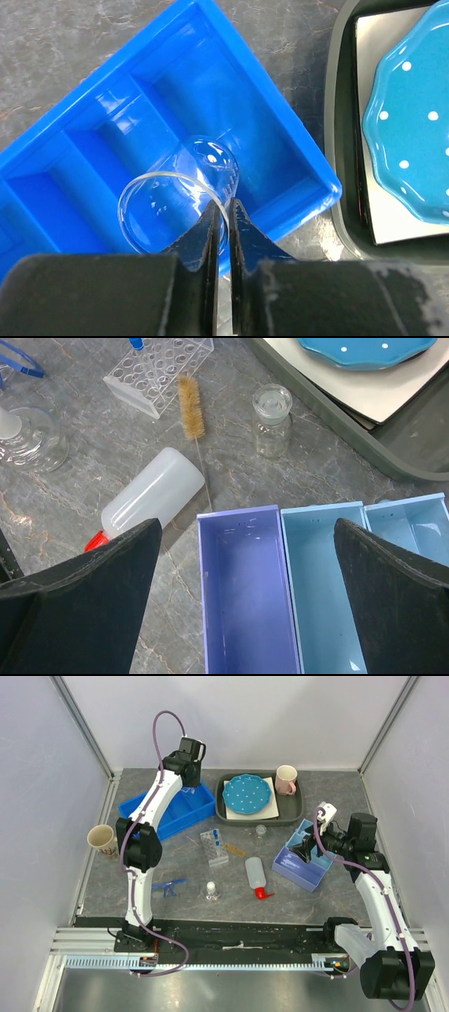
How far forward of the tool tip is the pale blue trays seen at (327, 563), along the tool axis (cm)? 6.7 cm
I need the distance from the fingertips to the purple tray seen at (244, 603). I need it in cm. 19.4 cm
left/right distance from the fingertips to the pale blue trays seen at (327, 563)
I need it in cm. right 8.4 cm
